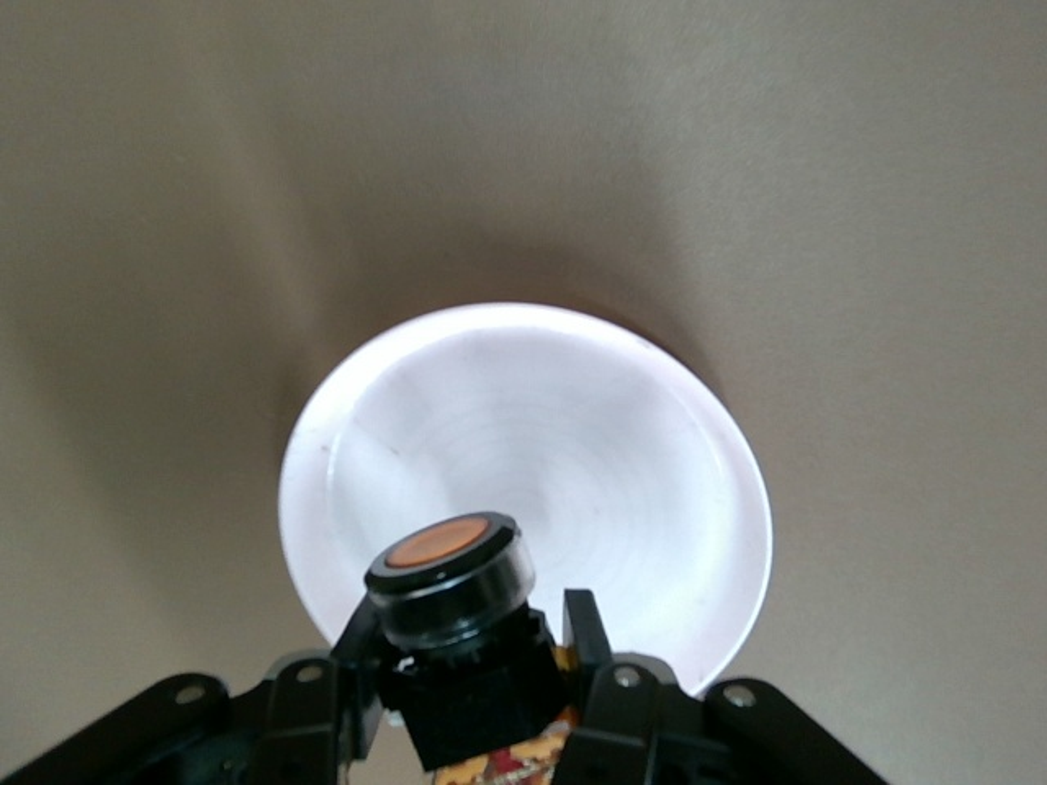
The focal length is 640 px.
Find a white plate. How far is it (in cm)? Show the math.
Pixel: (540, 416)
Opposite edges: (286, 452), (769, 520)
Size in pixels = √((769 - 286)² + (520 - 452)²) = 488 px
Real size ≈ 17.7 cm
Depth = focal length · real size / size in pixels = 640 · 17.7 / 488 = 23.2 cm
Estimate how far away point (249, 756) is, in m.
0.097
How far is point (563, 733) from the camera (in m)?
0.133
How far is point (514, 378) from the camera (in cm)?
22.5
